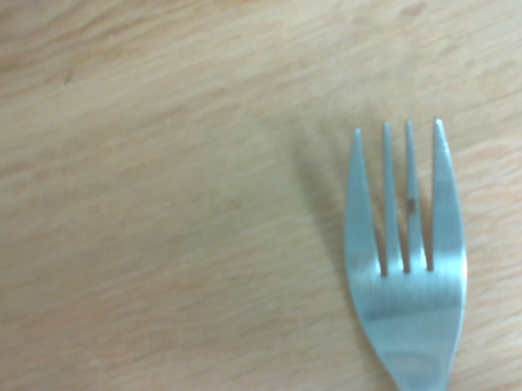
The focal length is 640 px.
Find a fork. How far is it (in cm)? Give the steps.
Location: (410, 310)
Opposite edges: (358, 316), (464, 306)
Apparent size = √((464 - 358)² + (316 - 306)²) = 106 px
Actual size ≈ 2.5 cm
Depth = focal length · actual size / apparent size = 640 · 2.5 / 106 = 15.1 cm
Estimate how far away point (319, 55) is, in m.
0.157
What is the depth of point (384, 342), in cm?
15.1
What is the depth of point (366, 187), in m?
0.154
